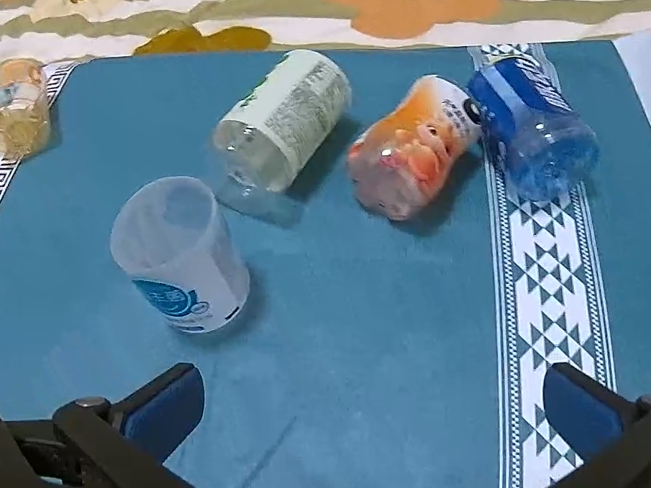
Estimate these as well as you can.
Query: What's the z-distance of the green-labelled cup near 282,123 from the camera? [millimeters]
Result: It's about 322 mm away.
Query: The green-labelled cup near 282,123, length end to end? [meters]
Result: 0.104 m, roughly.
